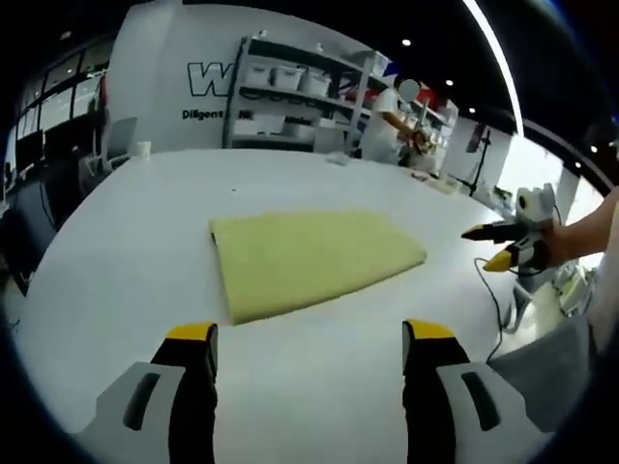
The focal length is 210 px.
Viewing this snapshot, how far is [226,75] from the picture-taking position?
1.81 metres

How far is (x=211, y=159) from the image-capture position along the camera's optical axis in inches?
28.41

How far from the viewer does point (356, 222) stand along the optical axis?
450mm

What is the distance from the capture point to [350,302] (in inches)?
10.02

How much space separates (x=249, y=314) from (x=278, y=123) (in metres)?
2.45

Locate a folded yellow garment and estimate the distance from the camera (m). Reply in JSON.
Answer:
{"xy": [309, 256], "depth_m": 0.319}

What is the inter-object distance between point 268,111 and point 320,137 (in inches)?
33.02

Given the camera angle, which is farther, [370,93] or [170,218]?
[370,93]

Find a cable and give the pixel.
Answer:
[494, 299]

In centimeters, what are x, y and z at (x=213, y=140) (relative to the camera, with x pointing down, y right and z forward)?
(-114.9, -126.2, 219.0)

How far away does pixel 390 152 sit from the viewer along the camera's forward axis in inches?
61.93

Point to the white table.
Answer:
(127, 242)

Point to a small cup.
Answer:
(142, 149)

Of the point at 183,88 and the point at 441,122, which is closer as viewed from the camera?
the point at 183,88

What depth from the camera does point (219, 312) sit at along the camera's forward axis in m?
0.20

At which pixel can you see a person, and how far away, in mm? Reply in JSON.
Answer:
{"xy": [387, 121], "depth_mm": 1436}

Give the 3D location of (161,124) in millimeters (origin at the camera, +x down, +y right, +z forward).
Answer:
(-1268, -1795, 1672)

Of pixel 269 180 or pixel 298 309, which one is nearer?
pixel 298 309

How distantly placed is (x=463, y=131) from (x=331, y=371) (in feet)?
19.90

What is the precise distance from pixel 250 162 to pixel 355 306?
2.240ft

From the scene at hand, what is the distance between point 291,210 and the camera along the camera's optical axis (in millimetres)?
443

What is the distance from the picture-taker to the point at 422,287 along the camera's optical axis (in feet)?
0.99
